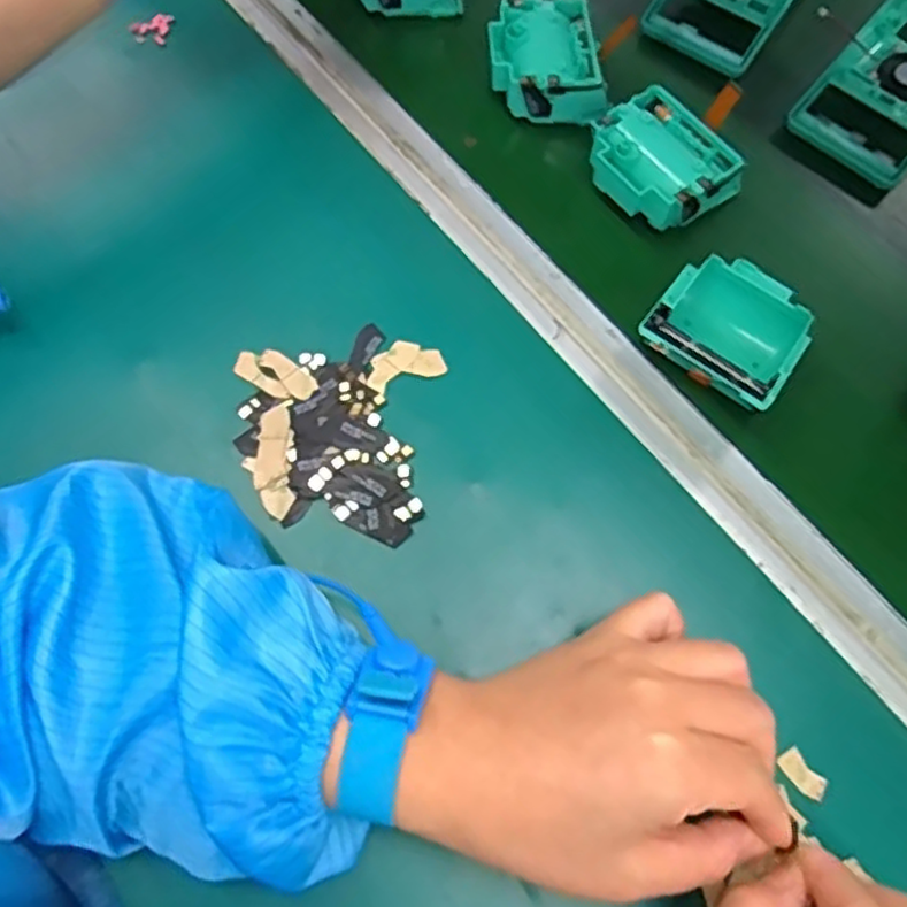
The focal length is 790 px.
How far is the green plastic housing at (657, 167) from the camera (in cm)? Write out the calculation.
Endpoints: (608, 110), (717, 208)
Physical size ≈ 8.8 cm
Apparent size = √((717 - 608)² + (208 - 110)²) = 147 px
Distance from the camera = focal length × physical size / apparent size = 790 × 8.8 / 147 = 47.3 cm
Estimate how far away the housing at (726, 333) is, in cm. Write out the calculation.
Endpoints: (667, 287), (794, 371)
Physical size ≈ 8.0 cm
Apparent size = √((794 - 667)² + (371 - 287)²) = 152 px
Distance from the camera = focal length × physical size / apparent size = 790 × 8.0 / 152 = 41.6 cm
